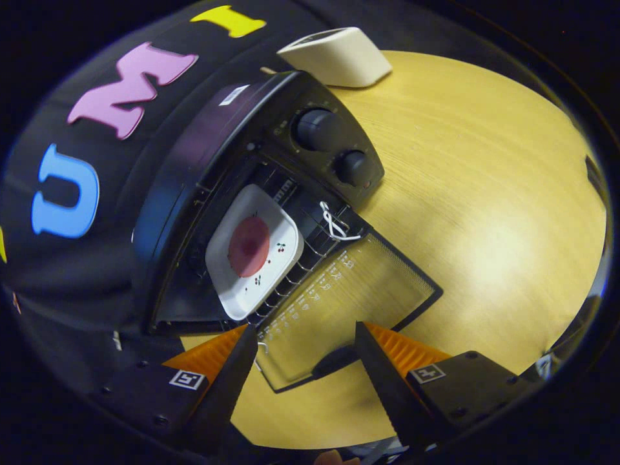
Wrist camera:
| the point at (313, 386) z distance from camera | 194 millimeters |
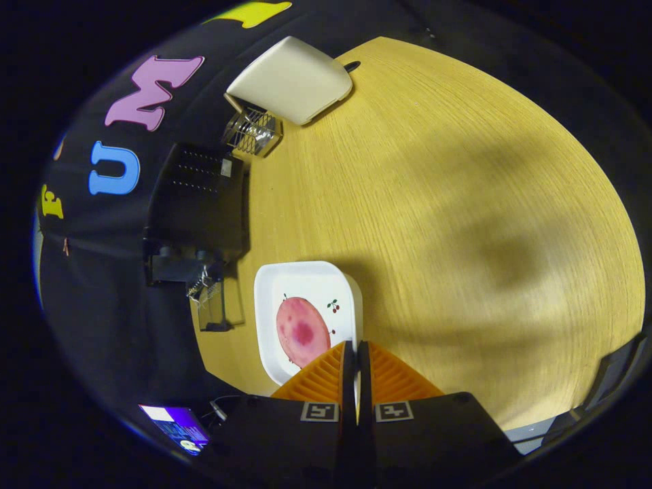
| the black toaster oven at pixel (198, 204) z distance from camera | 330 millimeters |
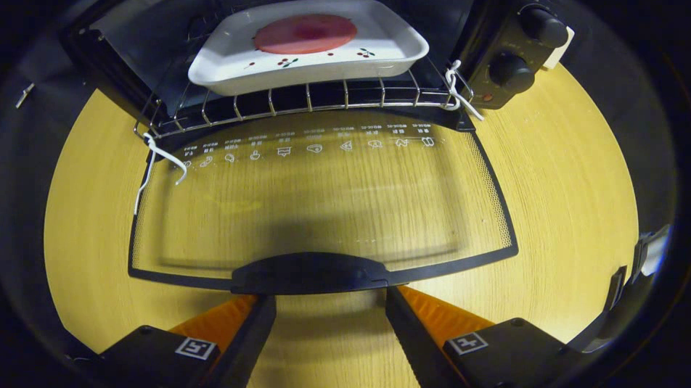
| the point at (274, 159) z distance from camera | 165 millimeters |
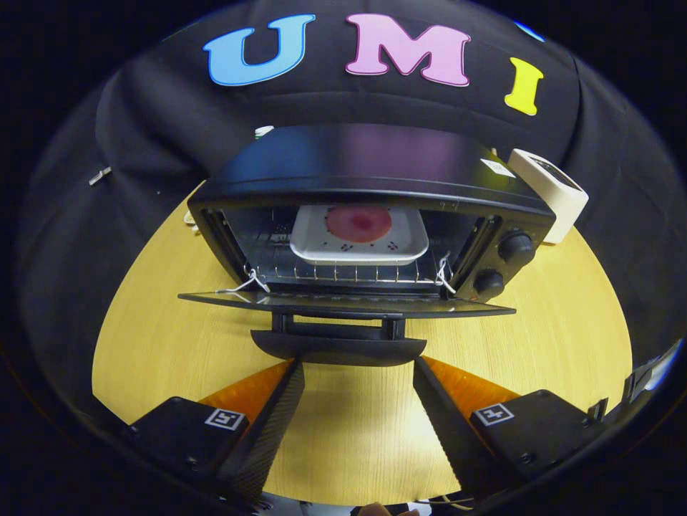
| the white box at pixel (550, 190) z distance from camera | 256 millimeters |
